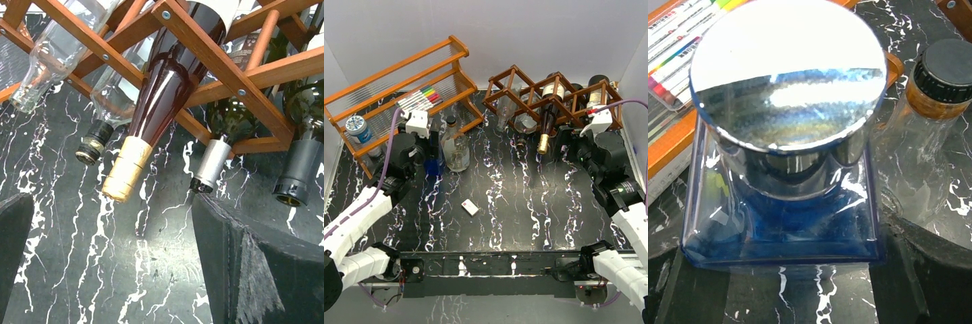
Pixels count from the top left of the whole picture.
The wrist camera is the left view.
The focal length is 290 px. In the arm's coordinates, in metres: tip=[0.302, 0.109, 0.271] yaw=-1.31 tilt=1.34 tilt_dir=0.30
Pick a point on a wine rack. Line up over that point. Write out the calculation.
Wine rack: at (219, 64)
Going straight down, the gripper lands at: (155, 266)
Error right in the image ~ 0.082 m
Error up in the image ~ 0.149 m
Image right, in the arm's axes = (cos(yaw), sin(yaw)) = (cos(-1.31), sin(-1.31)) = (0.258, -0.966)
Image up, in the arm's axes = (-sin(yaw), cos(yaw)) = (0.966, 0.258)
Move = error right * image right + error up * image up = 0.082 * (0.258, -0.966) + 0.149 * (0.966, 0.258) = (0.165, -0.041) m
Goal = tip + move = (0.302, 0.109) + (0.165, -0.041) = (0.467, 0.068) m
Distance to move = sqrt(0.165**2 + (-0.041)**2) = 0.170 m
Lined up already (within 0.02 m)? 0.170 >= 0.02, so no
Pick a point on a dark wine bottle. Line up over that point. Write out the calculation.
Dark wine bottle: at (159, 101)
Going straight down, the gripper lands at: (155, 266)
Error right in the image ~ 0.025 m
Error up in the image ~ 0.138 m
Image right, in the arm's axes = (cos(yaw), sin(yaw)) = (cos(-1.31), sin(-1.31)) = (0.258, -0.966)
Image up, in the arm's axes = (-sin(yaw), cos(yaw)) = (0.966, 0.258)
Move = error right * image right + error up * image up = 0.025 * (0.258, -0.966) + 0.138 * (0.966, 0.258) = (0.140, 0.011) m
Goal = tip + move = (0.302, 0.109) + (0.140, 0.011) = (0.442, 0.120) m
Distance to move = sqrt(0.140**2 + 0.011**2) = 0.140 m
Lined up already (within 0.02 m)? 0.140 >= 0.02, so no
